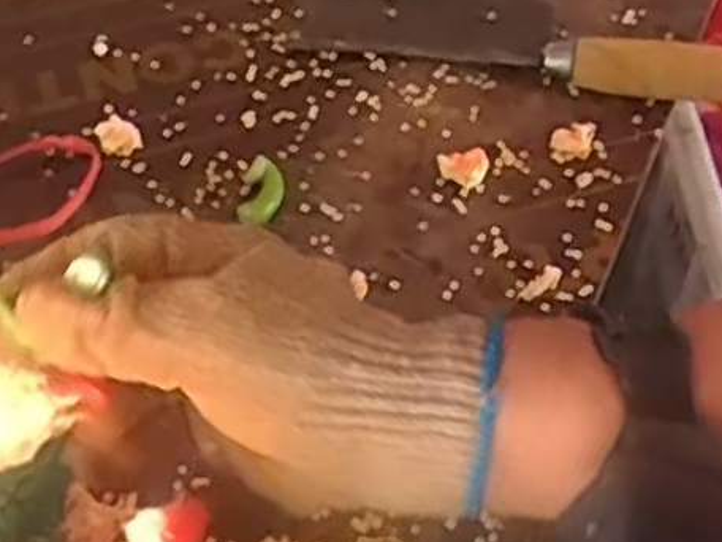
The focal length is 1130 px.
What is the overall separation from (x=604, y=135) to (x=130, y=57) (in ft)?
0.871

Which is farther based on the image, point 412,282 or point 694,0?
point 694,0

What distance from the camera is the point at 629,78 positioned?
0.606m

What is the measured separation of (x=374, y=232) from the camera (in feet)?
1.850

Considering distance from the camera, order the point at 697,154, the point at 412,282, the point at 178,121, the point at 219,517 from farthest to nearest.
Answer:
the point at 697,154 > the point at 178,121 > the point at 412,282 > the point at 219,517

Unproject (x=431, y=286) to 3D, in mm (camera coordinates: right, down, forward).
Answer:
(34, 7, 542)

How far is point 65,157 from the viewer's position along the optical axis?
1.938 feet

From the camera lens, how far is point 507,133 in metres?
0.593

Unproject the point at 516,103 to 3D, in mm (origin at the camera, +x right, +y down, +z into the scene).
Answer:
(84, -90, 607)

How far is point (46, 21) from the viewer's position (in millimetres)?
652

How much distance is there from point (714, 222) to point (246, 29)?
297 mm

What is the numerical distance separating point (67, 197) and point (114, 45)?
109 mm

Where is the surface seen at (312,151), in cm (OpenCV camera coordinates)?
(-2.6, -6.3, 59.7)

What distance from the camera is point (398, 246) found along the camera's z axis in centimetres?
55.7

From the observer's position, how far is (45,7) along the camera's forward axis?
0.661 m

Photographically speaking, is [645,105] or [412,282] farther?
[645,105]

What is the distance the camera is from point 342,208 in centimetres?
57.3

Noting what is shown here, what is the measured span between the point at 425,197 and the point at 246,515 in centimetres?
19.5

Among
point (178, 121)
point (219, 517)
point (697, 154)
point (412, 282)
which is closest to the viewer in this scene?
point (219, 517)

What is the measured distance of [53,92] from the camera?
61.9 cm

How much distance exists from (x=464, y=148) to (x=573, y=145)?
0.059 metres

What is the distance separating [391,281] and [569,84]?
0.553 feet

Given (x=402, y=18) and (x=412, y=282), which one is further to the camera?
(x=402, y=18)
